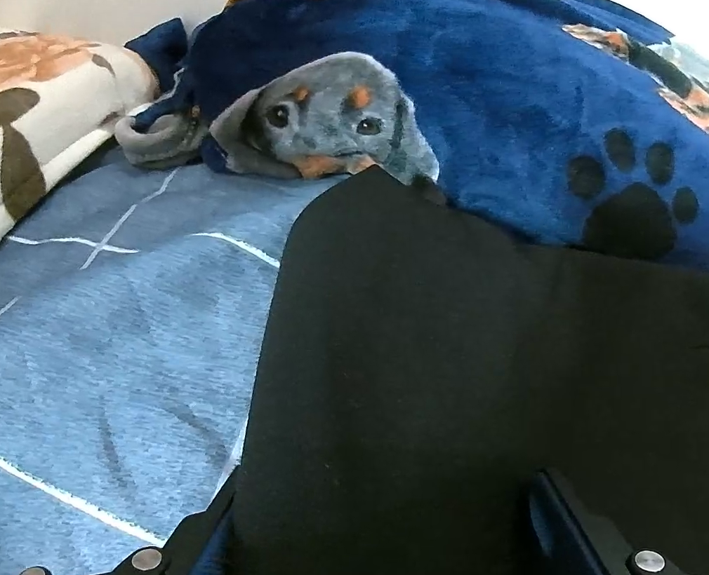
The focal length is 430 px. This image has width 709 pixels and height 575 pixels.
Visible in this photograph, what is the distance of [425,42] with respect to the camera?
18.8 centimetres

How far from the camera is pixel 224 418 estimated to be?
0.130 m

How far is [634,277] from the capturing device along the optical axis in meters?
0.156

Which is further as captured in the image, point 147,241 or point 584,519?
point 147,241

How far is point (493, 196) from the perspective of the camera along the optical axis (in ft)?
0.635

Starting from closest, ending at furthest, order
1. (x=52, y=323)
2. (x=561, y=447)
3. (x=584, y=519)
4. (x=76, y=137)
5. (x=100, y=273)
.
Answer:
(x=584, y=519) < (x=561, y=447) < (x=52, y=323) < (x=100, y=273) < (x=76, y=137)

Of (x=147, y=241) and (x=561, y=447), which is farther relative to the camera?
(x=147, y=241)

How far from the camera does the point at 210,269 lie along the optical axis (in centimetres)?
17.2

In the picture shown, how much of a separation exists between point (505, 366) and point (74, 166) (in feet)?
0.934

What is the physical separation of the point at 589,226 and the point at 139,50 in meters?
0.373

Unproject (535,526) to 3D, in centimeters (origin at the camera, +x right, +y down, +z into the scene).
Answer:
(4.5, 5.8, 8.8)

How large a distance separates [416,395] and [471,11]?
21.0cm

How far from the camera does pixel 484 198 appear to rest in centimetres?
19.6

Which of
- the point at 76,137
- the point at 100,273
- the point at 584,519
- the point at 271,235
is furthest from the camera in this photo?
the point at 76,137

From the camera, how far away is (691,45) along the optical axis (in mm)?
250

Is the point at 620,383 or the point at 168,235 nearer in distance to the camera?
the point at 620,383

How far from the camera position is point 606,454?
10.8cm

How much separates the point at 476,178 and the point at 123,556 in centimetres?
20.1

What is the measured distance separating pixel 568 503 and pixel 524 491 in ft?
0.064

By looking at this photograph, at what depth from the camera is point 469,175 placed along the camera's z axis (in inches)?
7.54

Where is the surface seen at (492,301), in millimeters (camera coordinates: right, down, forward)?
(46, 4, 140)

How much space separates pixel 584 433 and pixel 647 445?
0.084 ft

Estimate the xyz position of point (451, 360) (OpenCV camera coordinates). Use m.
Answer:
(0.028, 0.021, 0.121)
